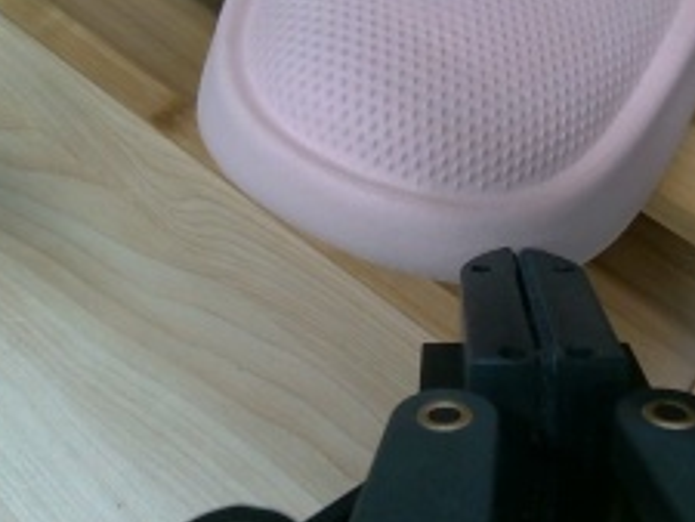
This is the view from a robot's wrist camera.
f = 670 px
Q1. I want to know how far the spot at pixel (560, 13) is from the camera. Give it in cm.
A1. Approximately 14.3cm.

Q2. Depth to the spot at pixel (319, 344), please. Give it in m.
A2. It's 0.323m away.

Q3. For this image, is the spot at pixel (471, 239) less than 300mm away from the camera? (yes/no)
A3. Yes

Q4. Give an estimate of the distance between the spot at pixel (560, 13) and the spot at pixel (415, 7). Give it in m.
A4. 0.032m or so.

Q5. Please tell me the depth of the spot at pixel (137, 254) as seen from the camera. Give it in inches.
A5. Roughly 13.8in from the viewpoint.

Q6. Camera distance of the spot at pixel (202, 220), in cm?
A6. Close to 35.3cm.

